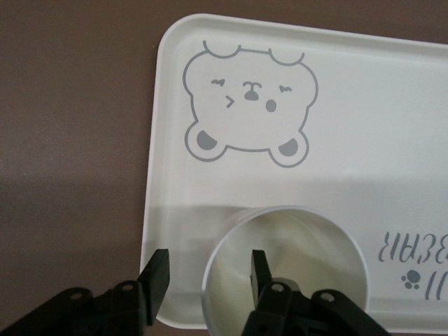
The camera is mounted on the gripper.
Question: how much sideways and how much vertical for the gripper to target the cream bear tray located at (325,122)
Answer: Needs 0.09 metres to the right and 0.10 metres up to point at the cream bear tray located at (325,122).

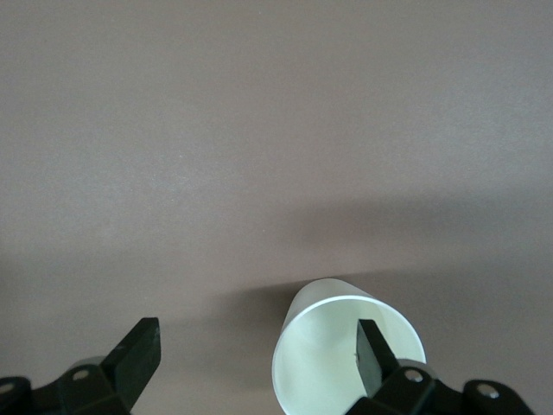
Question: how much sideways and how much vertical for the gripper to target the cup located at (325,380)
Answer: Needs 0.04 metres to the right and 0.05 metres down to point at the cup located at (325,380).

